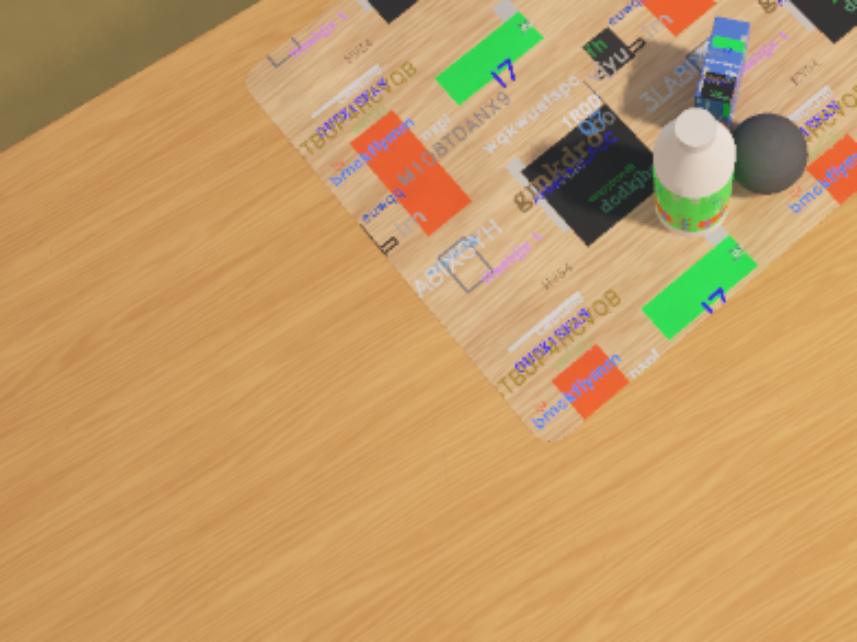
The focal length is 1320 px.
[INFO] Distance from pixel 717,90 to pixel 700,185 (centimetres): 10
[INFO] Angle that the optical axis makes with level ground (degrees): 73
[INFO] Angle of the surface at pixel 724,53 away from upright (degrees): 90
